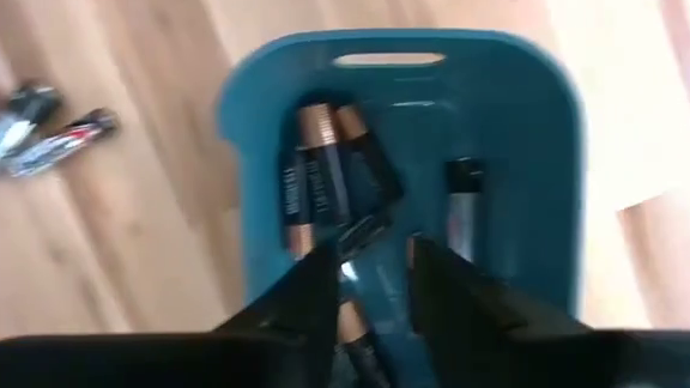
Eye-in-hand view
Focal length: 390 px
Does the point at [435, 276] or the point at [624, 249] sit farther from the camera?
point at [624, 249]

Does the point at [209, 244] or the point at [383, 78] sit farther from the camera?
point at [209, 244]

Please tell me the depth of the point at [588, 165] as seen from the camera. Answer in centimeters.
17.1

